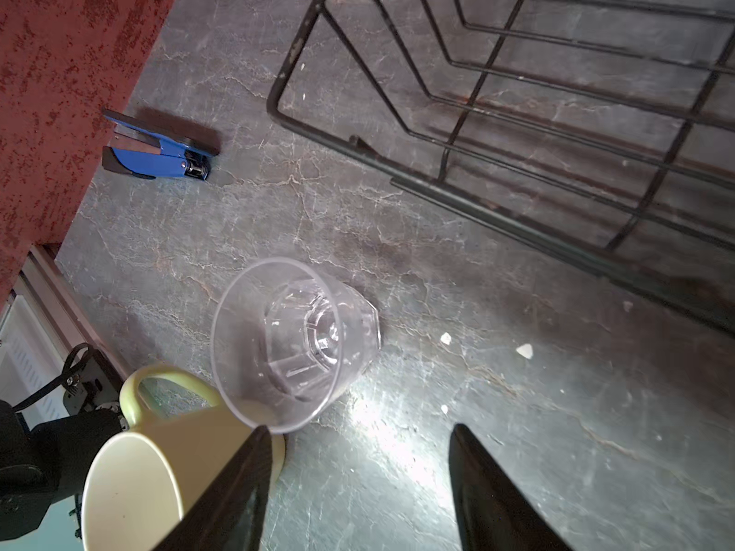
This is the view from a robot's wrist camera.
[request] depth check: pixel (x=394, y=522) beyond pixel (x=128, y=87)? (Y/N)
[reply] N
[request] What is the distance between the camera and pixel (x=109, y=250)?
[reply] Its depth is about 14.1 in.
[request] How far away does pixel (x=351, y=285) sit from the point where this was shot?
[reply] Roughly 9.7 in.
[request] between pixel (x=381, y=59) and pixel (x=518, y=365) which is further from camera
[reply] Looks like pixel (x=381, y=59).
[request] How far off is pixel (x=75, y=514) from whoever took this picture?
[reply] Its depth is about 12.8 in.
[request] Give me the direct distance from pixel (x=128, y=87) to pixel (x=75, y=514).
[reply] The distance is about 19.9 in.
